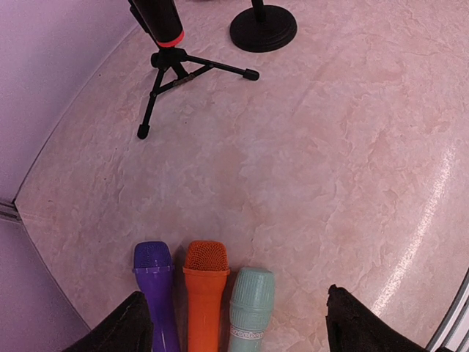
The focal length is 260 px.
1. The round-based stand at (262, 28) is fixed in place; which horizontal direction should the tripod stand at (170, 58) be shifted to reach it?
right
2. which way to slide the orange microphone at (206, 269) so it lines up with the gripper, left or right in the photo?
right
3. On which side of the purple microphone at (154, 267) do the gripper's jaws appear in the photo, left or right?
right
4. For the gripper to reach the round-based stand at (262, 28), is the correct image-space direction down or up?
up
5. Suppose the orange microphone at (206, 269) doesn't move. Would the round-based stand at (262, 28) have to travel farther from the camera or closer to the camera to reach it?
closer
6. In the image, should the round-based stand at (262, 28) move up or down to reach the orange microphone at (206, 269)?
down
